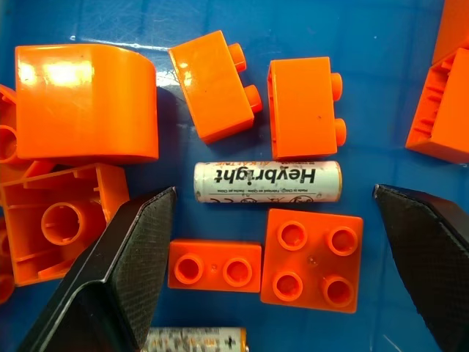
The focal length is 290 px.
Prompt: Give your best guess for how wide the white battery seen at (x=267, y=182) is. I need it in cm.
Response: ~1.4 centimeters

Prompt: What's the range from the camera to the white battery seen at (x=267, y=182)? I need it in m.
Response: ~0.096 meters

